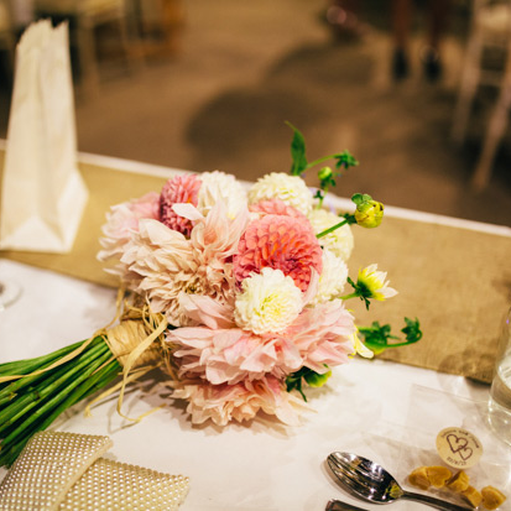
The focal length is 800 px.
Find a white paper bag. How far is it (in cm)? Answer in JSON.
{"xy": [41, 149], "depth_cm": 91.1}
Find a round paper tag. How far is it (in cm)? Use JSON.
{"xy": [458, 448], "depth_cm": 67.6}
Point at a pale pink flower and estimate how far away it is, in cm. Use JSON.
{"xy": [260, 352], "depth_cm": 65.1}
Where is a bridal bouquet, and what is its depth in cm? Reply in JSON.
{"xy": [209, 306], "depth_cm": 68.0}
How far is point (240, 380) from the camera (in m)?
0.690
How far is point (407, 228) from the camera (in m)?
0.965
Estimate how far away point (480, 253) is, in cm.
92.3
